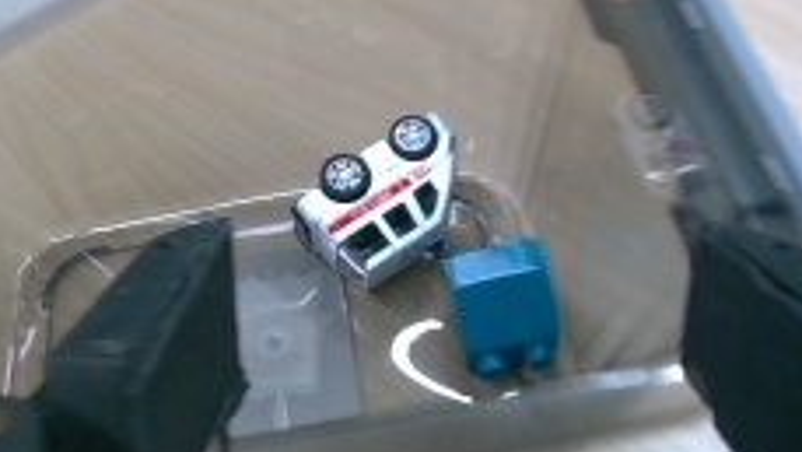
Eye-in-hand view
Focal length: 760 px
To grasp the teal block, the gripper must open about 3.3 centimeters.
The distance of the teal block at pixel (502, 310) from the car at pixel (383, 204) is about 5.2 centimeters.
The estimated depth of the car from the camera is 25.3 centimeters.
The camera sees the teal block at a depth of 24.6 centimeters.
